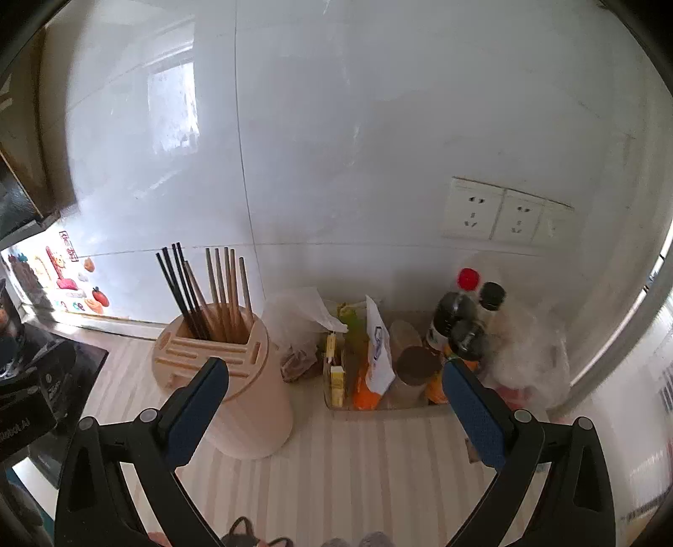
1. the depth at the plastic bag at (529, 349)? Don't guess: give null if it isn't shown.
28.9 centimetres.
